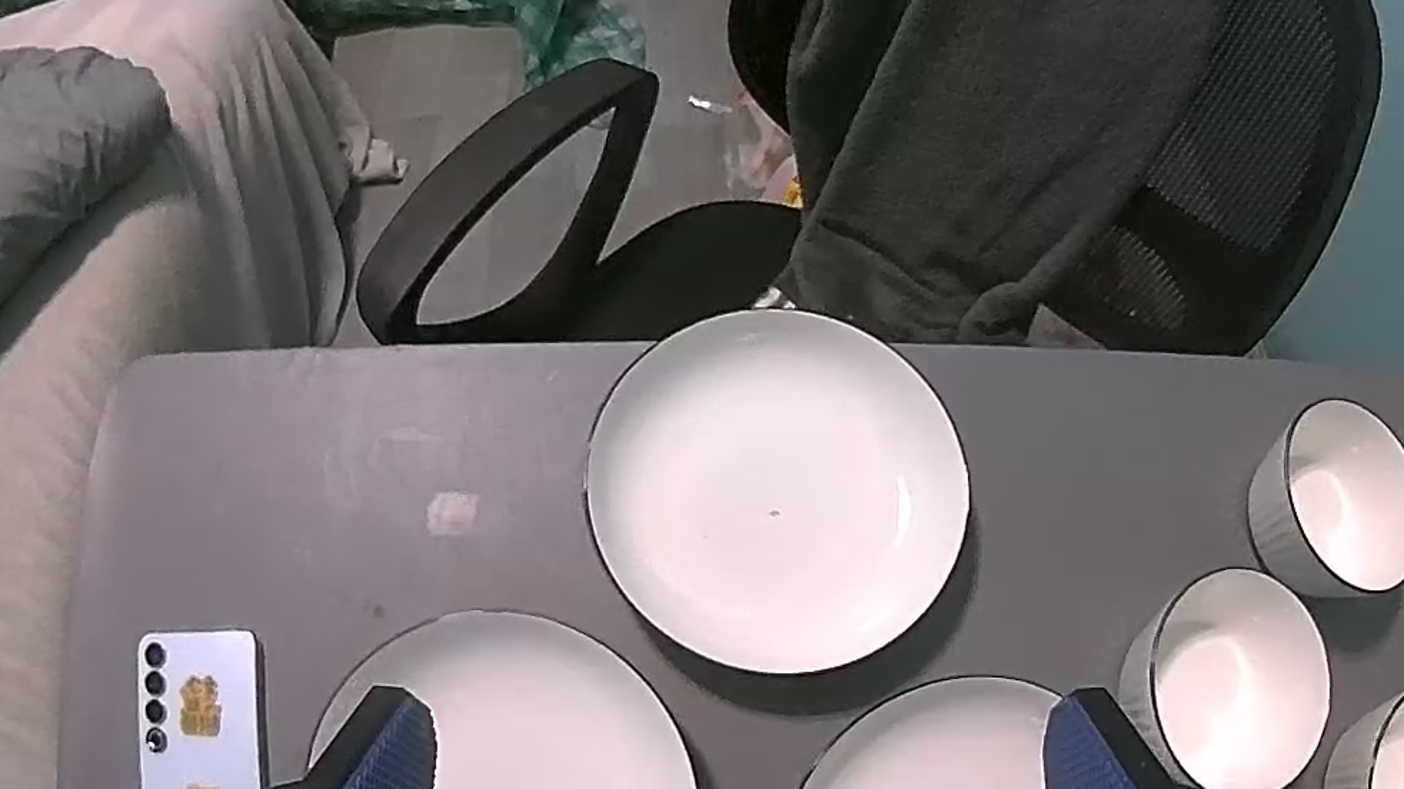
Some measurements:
Carrying the white plate seen at x=777, y=469 to the white bowl seen at x=1228, y=676 means a horizontal move to the right in the frame.
Toward the white plate seen at x=777, y=469, the white bowl seen at x=1228, y=676 must move in the image in this vertical direction: up.
